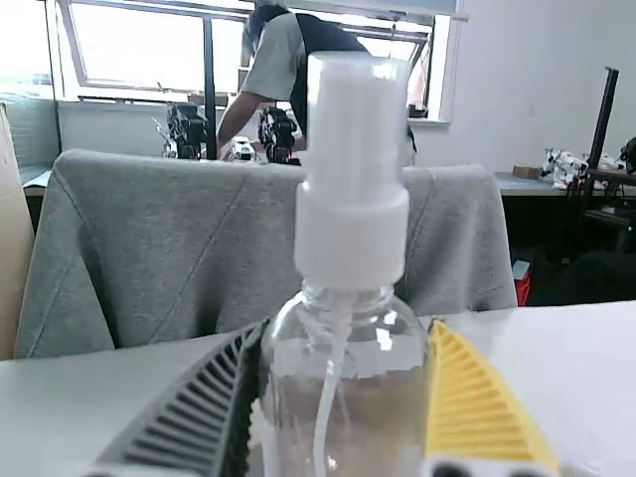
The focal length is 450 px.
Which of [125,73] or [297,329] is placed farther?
[125,73]

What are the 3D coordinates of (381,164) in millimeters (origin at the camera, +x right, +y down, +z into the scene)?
(12, -15, 88)

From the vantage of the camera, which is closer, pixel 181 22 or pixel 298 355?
pixel 298 355

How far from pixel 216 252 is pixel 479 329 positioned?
31.0 centimetres

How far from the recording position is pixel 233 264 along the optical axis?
510 millimetres

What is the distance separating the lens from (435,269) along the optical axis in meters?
0.571

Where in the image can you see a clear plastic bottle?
(344, 368)

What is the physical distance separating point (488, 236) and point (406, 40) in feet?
8.841

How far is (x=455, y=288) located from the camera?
573mm

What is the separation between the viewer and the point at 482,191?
0.559 m

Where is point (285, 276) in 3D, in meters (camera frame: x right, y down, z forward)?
(-0.039, 0.040, 0.517)

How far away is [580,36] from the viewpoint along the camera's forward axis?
305.8 cm

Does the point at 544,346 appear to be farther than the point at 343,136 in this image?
Yes

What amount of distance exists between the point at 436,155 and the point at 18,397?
9.664 ft

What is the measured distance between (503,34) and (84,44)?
2560 millimetres

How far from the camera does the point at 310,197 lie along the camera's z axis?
0.093 metres

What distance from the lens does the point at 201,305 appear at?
1.702ft

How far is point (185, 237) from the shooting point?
490mm
